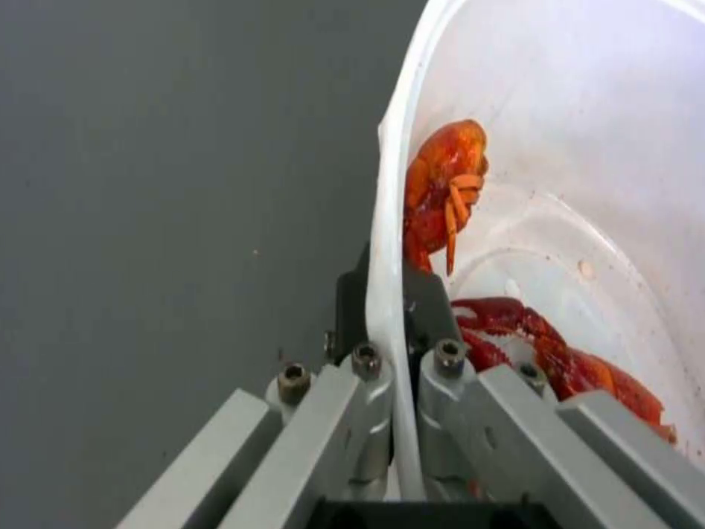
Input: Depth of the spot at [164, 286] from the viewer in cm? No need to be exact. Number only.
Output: 19
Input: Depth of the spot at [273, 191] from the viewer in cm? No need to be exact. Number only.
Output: 23
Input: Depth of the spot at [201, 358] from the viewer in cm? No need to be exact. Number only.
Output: 18
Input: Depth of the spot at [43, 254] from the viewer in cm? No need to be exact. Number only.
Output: 19
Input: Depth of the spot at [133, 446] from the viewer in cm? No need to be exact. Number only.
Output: 16
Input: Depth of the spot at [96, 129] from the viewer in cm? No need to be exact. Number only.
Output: 23
